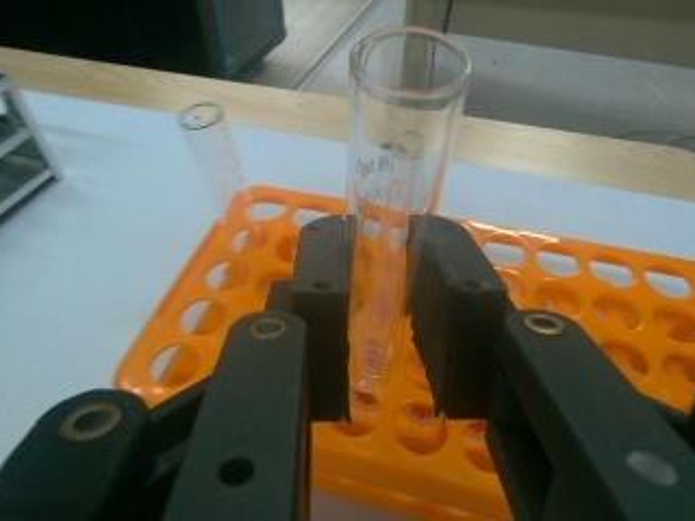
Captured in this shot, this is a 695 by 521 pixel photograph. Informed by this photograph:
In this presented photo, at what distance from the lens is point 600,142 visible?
39.2 centimetres

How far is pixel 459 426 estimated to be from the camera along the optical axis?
15.4cm

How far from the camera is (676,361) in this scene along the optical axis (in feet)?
0.570

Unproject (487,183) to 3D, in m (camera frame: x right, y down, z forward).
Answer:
(0.095, -0.052, 0.321)

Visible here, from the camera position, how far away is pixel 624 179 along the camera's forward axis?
357 mm

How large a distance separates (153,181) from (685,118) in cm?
201.8

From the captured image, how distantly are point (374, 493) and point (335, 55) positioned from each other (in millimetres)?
2091

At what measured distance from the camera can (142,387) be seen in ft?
0.538

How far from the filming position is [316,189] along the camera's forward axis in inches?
12.44

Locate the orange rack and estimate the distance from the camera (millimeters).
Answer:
(646, 315), 184 millimeters

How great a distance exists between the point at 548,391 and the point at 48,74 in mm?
571

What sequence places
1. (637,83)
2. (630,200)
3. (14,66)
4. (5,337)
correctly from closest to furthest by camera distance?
(5,337) < (630,200) < (14,66) < (637,83)

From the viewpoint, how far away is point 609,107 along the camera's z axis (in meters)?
1.782

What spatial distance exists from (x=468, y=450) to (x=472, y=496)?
1.3 cm

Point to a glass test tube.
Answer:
(402,163)

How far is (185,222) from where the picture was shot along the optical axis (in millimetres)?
294

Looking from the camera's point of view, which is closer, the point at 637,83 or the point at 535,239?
the point at 535,239

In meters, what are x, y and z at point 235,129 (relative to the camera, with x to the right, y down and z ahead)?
(-0.087, -0.103, 0.368)

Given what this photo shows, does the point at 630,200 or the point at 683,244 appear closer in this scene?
the point at 683,244
